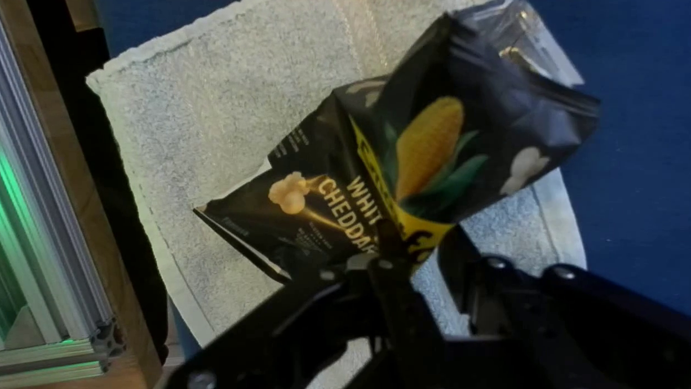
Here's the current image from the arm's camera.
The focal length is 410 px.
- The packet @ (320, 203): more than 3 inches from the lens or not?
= yes
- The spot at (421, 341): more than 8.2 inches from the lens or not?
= no
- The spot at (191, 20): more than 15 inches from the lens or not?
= no
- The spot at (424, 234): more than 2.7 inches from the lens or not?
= yes
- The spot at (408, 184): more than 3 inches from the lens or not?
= yes
